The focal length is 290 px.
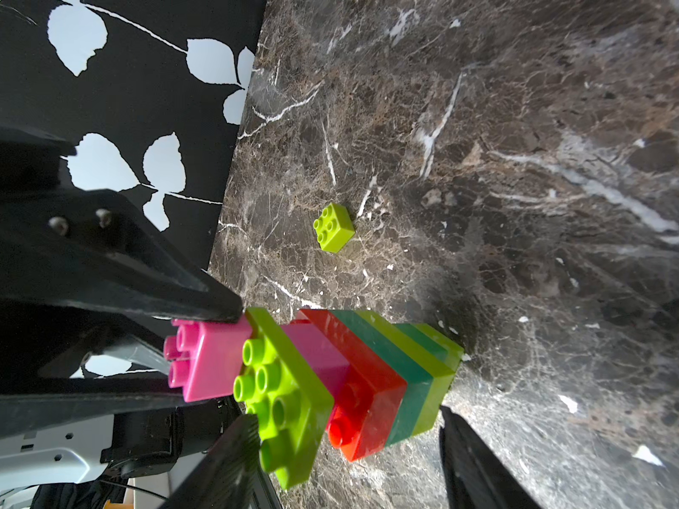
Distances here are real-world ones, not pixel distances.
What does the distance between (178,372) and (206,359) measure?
0.50 inches

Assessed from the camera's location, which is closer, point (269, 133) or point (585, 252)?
point (585, 252)

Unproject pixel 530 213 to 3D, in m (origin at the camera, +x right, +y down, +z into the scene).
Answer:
(0.108, -0.022, 0.158)

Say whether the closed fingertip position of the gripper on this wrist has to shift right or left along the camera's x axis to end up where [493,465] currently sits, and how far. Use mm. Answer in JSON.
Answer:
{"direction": "right", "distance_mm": 35}

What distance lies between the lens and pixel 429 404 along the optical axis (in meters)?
0.132

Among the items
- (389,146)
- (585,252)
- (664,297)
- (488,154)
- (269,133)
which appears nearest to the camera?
(664,297)

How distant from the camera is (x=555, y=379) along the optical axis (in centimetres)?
13.9

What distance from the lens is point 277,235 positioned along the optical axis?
0.390 metres

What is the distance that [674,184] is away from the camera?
0.386 feet

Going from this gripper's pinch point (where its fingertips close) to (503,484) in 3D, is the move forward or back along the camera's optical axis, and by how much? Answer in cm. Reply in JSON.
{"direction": "back", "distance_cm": 3.2}

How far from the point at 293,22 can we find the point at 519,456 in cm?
54.4

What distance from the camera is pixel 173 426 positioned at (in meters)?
0.390

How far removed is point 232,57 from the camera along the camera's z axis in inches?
22.66

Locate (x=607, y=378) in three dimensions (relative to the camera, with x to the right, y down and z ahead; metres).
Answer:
(0.121, 0.053, 0.124)

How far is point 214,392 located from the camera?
120 mm

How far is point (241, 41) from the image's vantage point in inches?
22.62

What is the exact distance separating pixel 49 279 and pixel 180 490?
71 millimetres

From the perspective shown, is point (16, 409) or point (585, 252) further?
point (585, 252)

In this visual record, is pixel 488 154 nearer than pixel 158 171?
Yes

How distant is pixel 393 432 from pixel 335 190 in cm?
22.8

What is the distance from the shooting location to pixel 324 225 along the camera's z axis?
27.8 cm

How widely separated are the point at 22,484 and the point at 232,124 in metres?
0.578

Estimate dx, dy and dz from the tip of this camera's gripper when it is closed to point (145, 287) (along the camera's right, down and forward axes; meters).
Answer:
(-0.070, -0.042, 0.006)

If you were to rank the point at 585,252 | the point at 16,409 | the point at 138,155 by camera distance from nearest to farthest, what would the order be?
the point at 16,409
the point at 585,252
the point at 138,155

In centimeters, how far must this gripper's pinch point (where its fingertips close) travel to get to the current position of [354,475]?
18.1

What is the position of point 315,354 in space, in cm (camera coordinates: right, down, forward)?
(-1.0, 3.8, 11.4)

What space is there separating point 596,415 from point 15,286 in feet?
0.732
